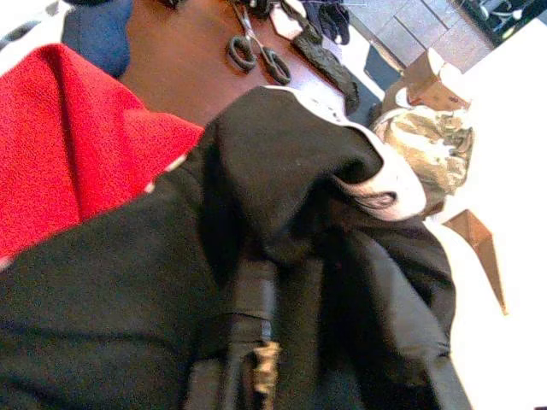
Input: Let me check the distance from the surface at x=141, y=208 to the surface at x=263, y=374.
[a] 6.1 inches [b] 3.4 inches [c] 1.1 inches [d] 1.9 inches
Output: d
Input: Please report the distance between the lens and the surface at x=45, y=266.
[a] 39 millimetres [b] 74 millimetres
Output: b
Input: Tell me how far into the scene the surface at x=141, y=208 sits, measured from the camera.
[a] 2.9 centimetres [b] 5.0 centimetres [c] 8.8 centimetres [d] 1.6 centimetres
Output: c
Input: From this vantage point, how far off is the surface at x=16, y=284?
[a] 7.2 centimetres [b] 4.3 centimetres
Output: a
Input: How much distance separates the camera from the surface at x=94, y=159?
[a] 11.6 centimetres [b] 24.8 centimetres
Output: a
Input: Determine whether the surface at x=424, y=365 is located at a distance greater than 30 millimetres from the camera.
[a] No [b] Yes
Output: b
